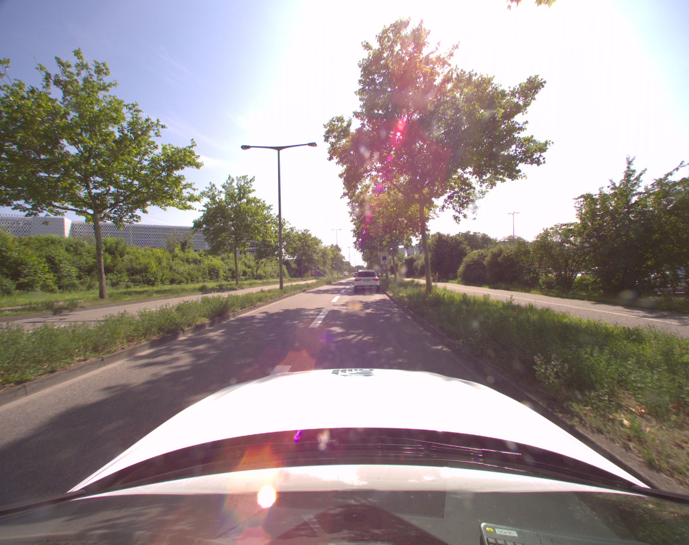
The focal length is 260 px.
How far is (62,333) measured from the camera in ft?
12.9

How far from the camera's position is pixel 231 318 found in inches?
334

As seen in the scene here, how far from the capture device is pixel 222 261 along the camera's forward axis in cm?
5282

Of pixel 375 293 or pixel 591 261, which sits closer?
pixel 591 261

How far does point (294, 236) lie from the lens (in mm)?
45519

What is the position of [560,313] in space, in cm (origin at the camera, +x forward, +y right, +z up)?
(708, 580, -115)

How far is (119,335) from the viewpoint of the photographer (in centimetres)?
479

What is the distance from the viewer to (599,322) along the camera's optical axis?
6096mm

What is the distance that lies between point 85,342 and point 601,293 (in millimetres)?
16607

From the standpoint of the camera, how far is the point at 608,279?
11.4 metres

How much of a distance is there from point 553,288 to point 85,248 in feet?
149

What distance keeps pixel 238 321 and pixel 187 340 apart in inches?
89.0

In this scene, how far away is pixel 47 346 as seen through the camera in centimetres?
381

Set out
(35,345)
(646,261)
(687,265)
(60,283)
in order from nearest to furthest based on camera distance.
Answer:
(35,345) → (687,265) → (646,261) → (60,283)

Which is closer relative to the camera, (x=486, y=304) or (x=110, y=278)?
(x=486, y=304)

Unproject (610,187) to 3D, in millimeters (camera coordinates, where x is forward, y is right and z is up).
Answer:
(10018, 10166, 3195)

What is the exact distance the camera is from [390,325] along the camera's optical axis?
7138 mm

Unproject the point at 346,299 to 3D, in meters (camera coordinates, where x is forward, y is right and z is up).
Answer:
(13.78, -0.16, -1.51)

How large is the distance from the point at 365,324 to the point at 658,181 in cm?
1284

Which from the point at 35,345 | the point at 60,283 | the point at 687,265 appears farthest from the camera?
the point at 60,283

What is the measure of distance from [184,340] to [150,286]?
29.8 metres

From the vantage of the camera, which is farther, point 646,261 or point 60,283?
point 60,283

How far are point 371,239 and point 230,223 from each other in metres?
19.3
